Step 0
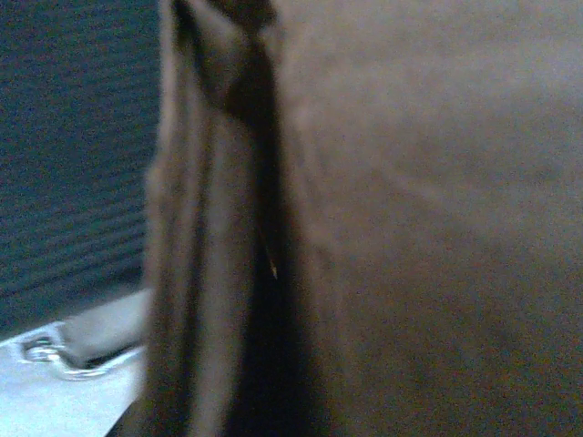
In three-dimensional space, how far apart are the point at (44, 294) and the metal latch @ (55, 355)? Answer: 4.9 cm
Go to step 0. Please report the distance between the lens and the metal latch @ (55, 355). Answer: 15.5 cm
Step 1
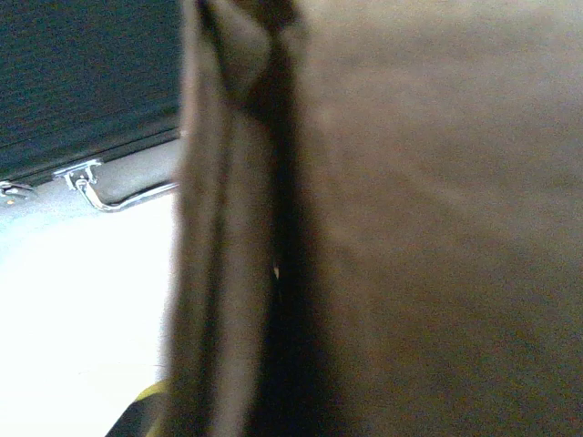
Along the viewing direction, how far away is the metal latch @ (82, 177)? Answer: 25.4 cm
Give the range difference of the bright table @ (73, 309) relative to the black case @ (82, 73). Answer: 5.6 cm
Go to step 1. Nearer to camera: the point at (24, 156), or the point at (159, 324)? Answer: the point at (24, 156)
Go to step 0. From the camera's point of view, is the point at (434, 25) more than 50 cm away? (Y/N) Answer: N
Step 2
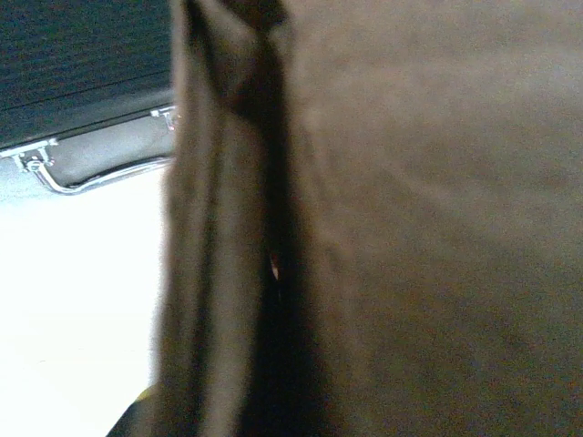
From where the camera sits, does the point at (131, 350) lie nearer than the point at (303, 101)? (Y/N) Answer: N
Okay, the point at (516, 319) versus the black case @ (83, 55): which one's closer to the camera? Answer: the point at (516, 319)
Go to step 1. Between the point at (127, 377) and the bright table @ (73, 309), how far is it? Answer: 6.8 cm
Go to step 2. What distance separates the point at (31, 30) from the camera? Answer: 18.6 cm
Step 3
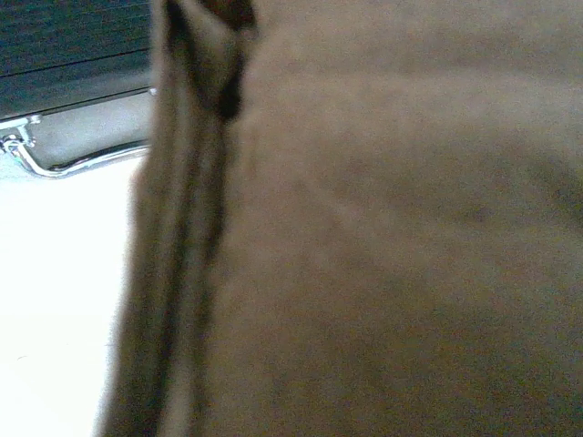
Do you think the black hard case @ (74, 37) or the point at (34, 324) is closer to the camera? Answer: the black hard case @ (74, 37)
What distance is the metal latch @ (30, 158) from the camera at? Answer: 20.4 cm
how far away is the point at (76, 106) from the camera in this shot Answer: 19.3 cm
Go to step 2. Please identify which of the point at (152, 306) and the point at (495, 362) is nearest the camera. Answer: the point at (495, 362)
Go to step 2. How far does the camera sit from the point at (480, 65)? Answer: 20.6 cm
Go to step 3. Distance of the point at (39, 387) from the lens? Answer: 25.4 cm
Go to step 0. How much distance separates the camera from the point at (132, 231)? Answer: 13.2 cm
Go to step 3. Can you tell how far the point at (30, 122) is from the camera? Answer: 19.1 cm
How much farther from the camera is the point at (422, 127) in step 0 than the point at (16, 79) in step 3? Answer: 4.5 cm
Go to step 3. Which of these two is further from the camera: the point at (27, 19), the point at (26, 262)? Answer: the point at (26, 262)
